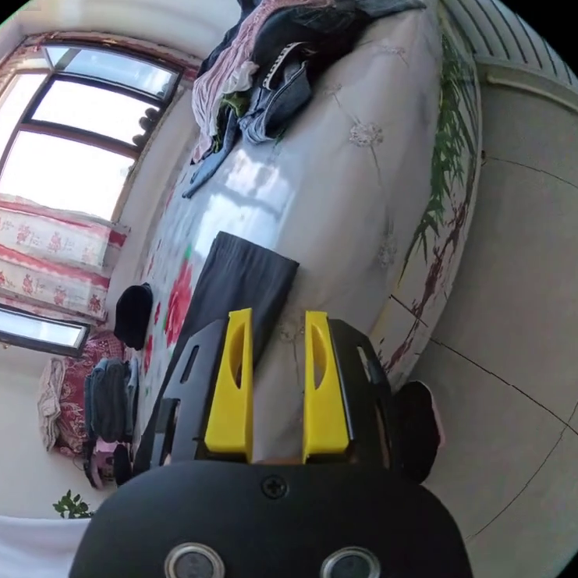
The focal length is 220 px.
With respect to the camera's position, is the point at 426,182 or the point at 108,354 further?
the point at 108,354

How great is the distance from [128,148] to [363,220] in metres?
2.931

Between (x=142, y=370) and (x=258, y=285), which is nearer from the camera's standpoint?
(x=258, y=285)

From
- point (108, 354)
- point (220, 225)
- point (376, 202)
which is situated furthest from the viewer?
point (108, 354)

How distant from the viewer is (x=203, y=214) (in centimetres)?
56.5

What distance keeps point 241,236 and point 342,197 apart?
0.164 metres

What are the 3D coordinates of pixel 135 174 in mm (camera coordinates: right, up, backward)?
(-1536, 1259, -1785)

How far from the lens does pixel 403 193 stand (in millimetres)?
221

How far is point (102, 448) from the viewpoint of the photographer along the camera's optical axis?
2.908 ft

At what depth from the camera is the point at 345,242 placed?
0.214 m

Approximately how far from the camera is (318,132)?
0.255 meters

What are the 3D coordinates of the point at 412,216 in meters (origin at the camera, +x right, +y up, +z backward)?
(0.149, 0.090, -0.241)

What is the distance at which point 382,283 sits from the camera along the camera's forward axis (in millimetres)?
239

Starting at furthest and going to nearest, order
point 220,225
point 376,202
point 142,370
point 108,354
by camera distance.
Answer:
point 108,354 → point 142,370 → point 220,225 → point 376,202

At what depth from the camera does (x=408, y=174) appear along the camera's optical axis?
219 mm

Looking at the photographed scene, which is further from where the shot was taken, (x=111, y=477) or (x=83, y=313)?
(x=83, y=313)

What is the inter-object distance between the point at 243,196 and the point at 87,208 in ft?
8.345

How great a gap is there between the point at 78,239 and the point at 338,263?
2596 mm

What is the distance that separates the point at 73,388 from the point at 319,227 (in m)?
2.145

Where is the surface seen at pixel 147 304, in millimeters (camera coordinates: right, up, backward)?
(-665, -58, -897)

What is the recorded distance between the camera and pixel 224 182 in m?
0.501

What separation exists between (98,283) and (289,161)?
2489 mm

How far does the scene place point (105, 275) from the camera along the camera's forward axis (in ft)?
5.954
